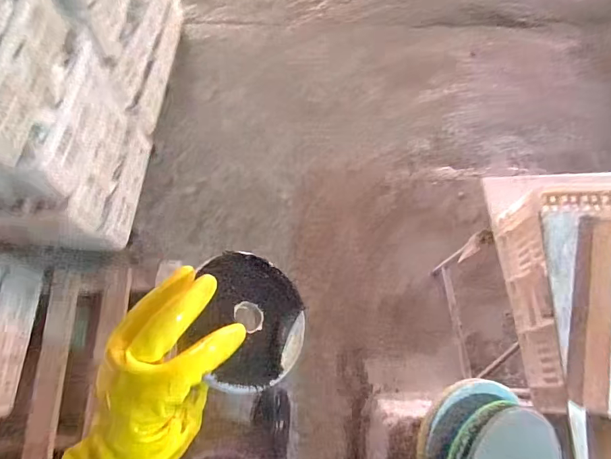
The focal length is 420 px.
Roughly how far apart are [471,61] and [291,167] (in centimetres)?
71.7

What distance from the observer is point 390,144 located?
1384mm

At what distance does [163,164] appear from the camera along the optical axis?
4.166ft

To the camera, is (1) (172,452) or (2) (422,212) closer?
(1) (172,452)

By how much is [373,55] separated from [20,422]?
1.44 m

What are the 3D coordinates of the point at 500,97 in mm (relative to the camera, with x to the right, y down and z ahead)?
(636, -431, 1372)

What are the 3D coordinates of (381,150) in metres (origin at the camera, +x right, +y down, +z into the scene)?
(0.249, -0.258, 1.380)

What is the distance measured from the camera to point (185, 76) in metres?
1.36

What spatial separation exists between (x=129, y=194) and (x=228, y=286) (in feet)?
2.92

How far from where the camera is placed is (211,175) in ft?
4.27

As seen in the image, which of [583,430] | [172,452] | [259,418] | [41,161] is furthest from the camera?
[259,418]

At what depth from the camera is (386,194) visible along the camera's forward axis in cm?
134.6

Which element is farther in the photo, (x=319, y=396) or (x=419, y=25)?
(x=419, y=25)

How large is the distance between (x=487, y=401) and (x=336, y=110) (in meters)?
1.14

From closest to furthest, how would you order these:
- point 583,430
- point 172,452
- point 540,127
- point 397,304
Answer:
point 172,452 < point 583,430 < point 397,304 < point 540,127

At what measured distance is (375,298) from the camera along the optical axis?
122.3 cm

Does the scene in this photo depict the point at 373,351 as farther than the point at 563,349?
Yes

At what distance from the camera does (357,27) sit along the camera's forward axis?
4.837 feet

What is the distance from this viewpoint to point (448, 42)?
146.9 cm

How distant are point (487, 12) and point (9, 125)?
1540mm

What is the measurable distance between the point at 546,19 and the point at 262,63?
1.04m

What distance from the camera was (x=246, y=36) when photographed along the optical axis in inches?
56.35

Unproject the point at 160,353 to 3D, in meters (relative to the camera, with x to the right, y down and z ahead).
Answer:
(-0.105, 0.089, 0.302)
